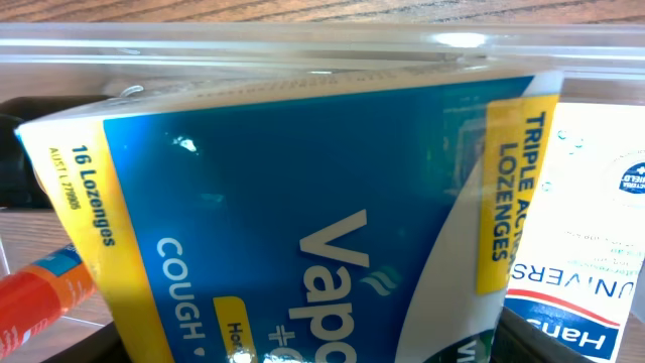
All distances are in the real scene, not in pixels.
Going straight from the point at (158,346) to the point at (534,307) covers 14.0 centimeters.
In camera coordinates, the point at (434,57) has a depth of 15.6 centimeters.
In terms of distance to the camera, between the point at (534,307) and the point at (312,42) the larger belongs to the point at (312,42).
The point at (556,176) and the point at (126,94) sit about 22.4 centimeters from each other.
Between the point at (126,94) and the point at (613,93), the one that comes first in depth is the point at (613,93).
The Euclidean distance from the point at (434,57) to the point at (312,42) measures 6.1 centimeters.
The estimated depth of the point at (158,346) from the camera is 6.2 centimeters.
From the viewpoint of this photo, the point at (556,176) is 12.8 centimeters away.
